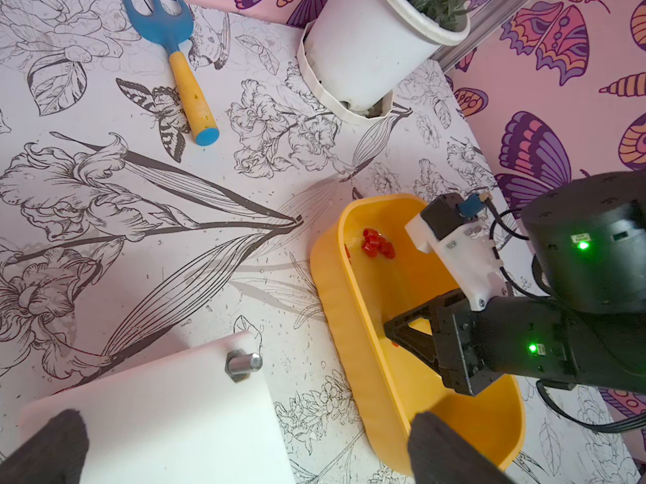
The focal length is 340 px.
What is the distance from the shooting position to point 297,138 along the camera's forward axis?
0.419 metres

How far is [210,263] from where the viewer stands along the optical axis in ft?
0.957

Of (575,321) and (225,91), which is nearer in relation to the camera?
(575,321)

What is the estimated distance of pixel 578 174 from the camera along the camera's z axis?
667mm

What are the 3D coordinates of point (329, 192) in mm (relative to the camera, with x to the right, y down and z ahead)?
(4, -56, 421)

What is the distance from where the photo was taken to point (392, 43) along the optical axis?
0.406 meters

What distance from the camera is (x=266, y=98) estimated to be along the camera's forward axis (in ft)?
1.346

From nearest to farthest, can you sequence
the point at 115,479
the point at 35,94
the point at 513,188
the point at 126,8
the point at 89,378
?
the point at 115,479, the point at 89,378, the point at 35,94, the point at 126,8, the point at 513,188

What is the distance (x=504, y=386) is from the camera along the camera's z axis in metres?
0.387

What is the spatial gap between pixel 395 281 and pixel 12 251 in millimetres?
380

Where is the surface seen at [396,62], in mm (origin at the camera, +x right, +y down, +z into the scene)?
(82, -201, 430)

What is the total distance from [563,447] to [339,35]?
569 mm

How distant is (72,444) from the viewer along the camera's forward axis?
0.076 m

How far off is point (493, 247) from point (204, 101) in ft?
0.944

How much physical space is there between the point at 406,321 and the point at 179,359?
26.3cm

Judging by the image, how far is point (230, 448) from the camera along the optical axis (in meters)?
0.152

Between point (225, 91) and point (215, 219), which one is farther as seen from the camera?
point (225, 91)
